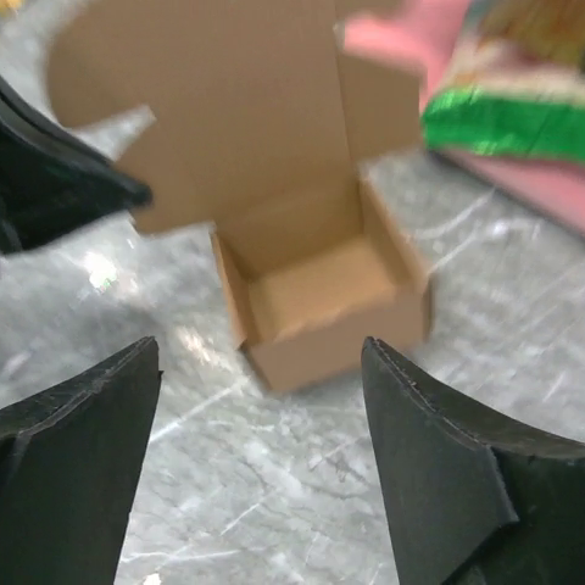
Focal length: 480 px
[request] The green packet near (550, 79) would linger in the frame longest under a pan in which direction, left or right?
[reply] Right
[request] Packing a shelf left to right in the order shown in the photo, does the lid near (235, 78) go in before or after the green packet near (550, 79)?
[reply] Before
